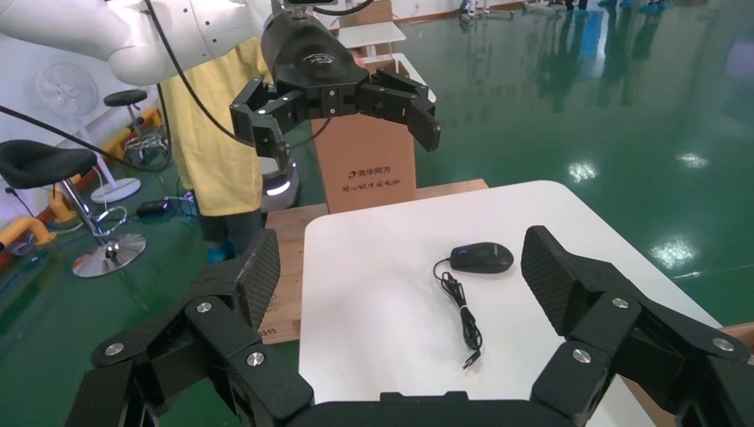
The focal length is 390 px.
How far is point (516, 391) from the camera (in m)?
0.463
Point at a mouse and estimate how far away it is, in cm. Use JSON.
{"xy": [485, 258], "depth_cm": 63.1}
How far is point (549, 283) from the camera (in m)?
0.129
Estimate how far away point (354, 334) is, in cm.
55.3
